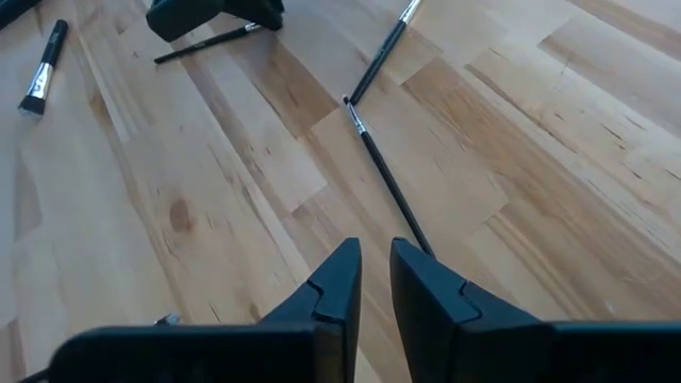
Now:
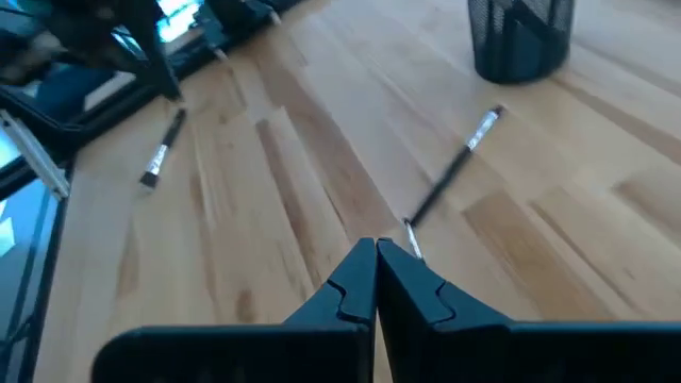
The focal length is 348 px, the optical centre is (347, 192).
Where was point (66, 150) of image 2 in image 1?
out of view
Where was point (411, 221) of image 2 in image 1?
[351, 100]
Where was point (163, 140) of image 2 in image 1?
[43, 58]
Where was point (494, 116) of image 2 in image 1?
out of view
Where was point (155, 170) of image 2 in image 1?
[39, 93]
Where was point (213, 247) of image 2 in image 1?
[131, 163]
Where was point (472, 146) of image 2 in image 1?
[407, 20]
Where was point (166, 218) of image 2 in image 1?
[66, 143]
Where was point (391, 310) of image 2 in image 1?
on the gripper
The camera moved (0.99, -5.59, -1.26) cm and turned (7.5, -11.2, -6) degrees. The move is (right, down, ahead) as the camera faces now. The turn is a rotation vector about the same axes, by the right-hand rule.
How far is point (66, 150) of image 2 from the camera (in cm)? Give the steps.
Match in image 1: out of view, so can't triangulate
Estimated depth ≈ 57.0 cm
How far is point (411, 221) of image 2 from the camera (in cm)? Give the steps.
Match in image 1: (351, 100)
Lens distortion: small
Corrected for the turn = (351, 100) rotated by (-7.5, 11.2, 6) degrees = (426, 150)
Shift in y = 150 − 221 = -71 px
Pixels from centre = 150 − 192 = -42 px
Depth = (focal length × move down − pixels from centre × move ahead) / shift = (348 × (-5.59) − (-42) × (-1.26)) / (-71) = (-1945.32 − 52.92) / (-71) = -1998.24 / (-71) = 28.1 cm
